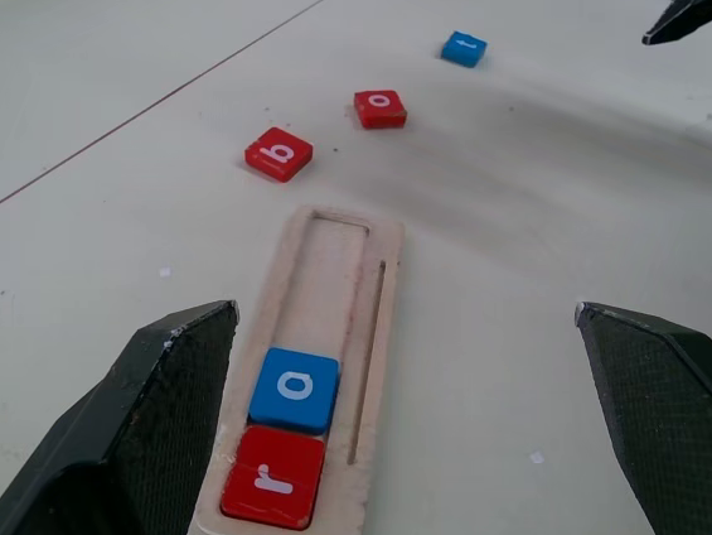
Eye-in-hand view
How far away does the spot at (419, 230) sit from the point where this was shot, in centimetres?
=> 26.7
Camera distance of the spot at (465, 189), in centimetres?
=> 29.7
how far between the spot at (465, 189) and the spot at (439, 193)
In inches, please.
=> 0.7
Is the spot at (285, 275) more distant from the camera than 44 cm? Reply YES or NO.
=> NO
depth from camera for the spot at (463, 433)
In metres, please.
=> 0.191
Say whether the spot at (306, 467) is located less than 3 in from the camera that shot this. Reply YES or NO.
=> NO
